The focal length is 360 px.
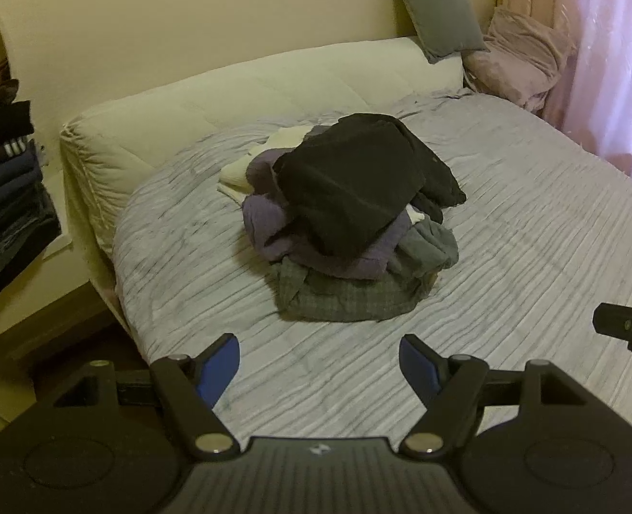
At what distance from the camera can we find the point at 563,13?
1090 mm

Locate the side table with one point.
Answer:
(13, 321)

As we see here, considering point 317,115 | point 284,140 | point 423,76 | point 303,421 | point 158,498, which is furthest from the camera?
point 423,76

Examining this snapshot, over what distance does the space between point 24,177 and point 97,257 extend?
1.335 feet

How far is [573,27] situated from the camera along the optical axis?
3.607 ft

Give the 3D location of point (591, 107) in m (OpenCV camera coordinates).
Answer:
(1.367, -0.739, 1.262)

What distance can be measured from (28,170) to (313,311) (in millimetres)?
610

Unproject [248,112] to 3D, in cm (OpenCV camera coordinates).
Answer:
(-17.5, -37.4, 86.3)

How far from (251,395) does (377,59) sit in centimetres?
112.1

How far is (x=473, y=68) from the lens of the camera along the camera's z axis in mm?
1304

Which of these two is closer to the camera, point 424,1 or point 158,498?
point 158,498

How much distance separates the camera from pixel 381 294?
0.559 meters

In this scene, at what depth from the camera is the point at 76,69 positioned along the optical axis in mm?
632

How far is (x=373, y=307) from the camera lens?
56.0 cm

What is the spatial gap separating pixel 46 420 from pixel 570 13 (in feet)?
6.580

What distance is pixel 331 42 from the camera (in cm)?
103.6

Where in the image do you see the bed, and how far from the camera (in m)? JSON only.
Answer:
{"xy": [542, 244], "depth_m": 0.681}

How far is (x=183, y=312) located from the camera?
55.7 cm

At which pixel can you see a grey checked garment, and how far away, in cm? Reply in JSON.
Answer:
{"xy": [340, 297], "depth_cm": 55.4}

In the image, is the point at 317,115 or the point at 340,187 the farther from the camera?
the point at 317,115

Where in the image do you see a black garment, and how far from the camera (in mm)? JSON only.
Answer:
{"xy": [355, 186], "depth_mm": 546}
